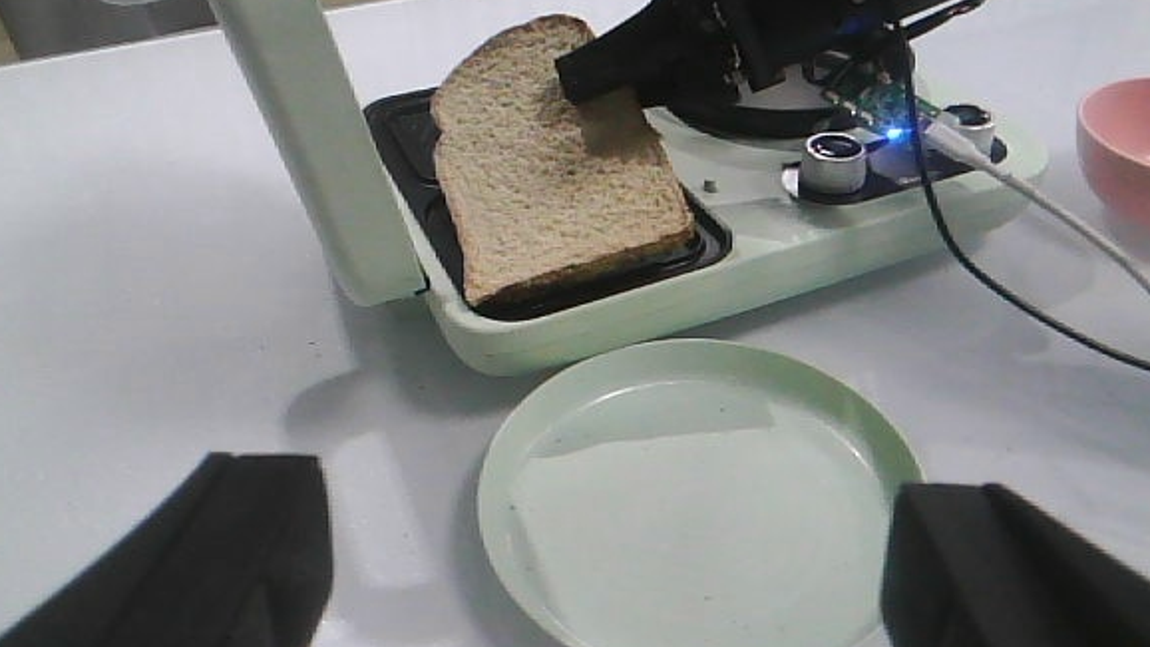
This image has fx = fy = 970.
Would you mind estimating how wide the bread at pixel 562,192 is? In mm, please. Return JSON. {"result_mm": 101}
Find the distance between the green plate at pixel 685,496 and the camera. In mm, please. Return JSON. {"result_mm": 419}
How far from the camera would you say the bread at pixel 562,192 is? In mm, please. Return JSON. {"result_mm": 452}
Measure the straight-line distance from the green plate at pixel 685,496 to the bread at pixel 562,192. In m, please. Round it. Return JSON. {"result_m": 0.15}
